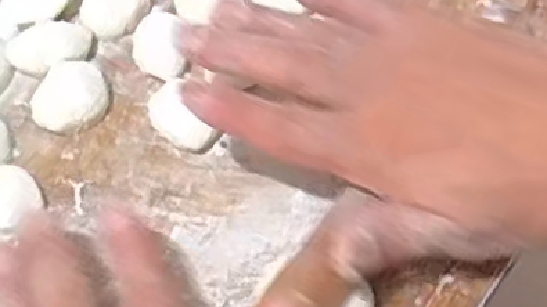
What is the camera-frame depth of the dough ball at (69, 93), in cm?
38.4
